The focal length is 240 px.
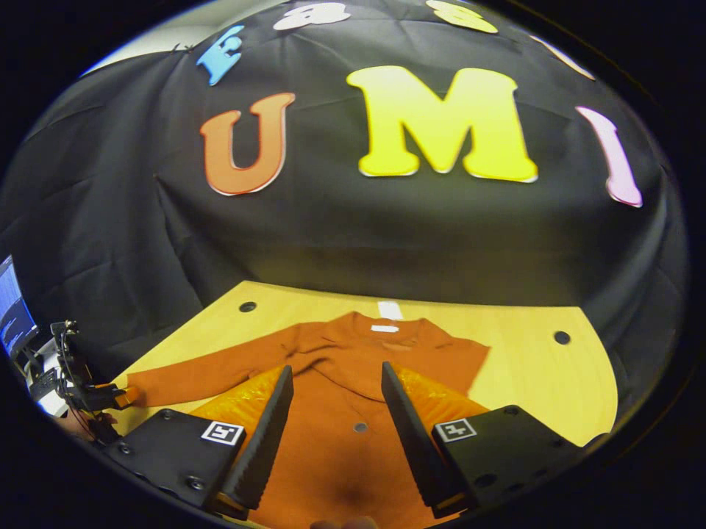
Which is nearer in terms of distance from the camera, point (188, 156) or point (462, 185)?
point (462, 185)

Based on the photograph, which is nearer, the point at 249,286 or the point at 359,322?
the point at 359,322

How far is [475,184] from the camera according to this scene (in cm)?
39.5

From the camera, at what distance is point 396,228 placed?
0.49 metres

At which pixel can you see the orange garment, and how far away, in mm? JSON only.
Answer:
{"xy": [350, 411], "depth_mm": 304}

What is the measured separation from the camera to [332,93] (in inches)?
14.92

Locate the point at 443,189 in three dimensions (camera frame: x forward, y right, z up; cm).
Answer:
(42.0, 18.1, 16.7)

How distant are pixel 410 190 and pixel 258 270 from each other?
496mm

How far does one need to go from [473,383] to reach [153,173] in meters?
1.06

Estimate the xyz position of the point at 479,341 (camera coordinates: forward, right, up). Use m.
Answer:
(0.435, 0.278, -0.186)

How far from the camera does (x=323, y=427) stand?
0.26 meters

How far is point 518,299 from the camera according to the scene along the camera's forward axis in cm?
50.9

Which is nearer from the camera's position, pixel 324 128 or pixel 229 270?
pixel 324 128

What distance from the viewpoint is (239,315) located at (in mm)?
578

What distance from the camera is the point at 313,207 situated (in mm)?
508

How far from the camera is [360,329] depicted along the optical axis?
51.4 centimetres

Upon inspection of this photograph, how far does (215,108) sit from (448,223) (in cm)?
65.2

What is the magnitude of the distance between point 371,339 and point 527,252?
42.2 cm
